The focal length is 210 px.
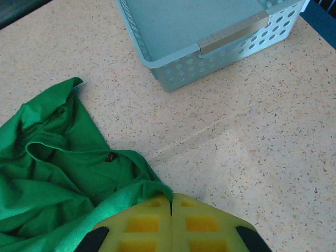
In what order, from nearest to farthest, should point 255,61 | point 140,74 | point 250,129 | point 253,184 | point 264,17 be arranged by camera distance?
point 264,17 < point 253,184 < point 250,129 < point 255,61 < point 140,74

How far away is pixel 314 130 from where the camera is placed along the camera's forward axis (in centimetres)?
24.6

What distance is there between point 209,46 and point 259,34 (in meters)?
0.078

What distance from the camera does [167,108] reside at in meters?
0.300

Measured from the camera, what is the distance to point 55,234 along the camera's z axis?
23.8 cm

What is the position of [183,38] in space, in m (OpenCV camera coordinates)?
(0.023, -0.143, 0.327)

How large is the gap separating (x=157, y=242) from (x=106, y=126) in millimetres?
275

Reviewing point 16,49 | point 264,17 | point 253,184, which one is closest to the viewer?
point 264,17

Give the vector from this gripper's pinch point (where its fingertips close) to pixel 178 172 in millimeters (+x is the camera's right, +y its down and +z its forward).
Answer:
(12, 23, 174)

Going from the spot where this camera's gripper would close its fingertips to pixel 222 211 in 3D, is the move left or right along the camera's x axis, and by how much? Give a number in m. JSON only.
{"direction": "right", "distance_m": 0.018}

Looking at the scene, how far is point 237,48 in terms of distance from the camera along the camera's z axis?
0.262 m

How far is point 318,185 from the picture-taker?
227mm

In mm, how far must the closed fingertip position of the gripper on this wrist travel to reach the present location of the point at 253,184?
182

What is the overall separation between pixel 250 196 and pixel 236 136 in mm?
73

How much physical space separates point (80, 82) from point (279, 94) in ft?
1.005

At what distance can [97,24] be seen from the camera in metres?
0.390

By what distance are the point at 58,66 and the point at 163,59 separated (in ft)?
0.837

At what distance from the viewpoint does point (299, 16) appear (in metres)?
0.297

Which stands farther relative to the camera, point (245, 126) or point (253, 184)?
point (245, 126)

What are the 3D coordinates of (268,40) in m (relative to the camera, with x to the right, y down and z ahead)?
(0.133, -0.117, 0.272)

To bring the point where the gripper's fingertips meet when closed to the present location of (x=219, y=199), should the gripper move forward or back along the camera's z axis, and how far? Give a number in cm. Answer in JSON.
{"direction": "forward", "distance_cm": 15.3}

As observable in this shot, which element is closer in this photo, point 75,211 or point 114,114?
point 75,211

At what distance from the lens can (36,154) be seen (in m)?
0.302

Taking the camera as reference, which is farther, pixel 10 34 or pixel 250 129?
pixel 10 34

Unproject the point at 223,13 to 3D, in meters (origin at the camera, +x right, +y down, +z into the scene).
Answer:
(0.087, -0.182, 0.325)

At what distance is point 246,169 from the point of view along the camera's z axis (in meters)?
0.250

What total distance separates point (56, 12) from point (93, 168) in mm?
354
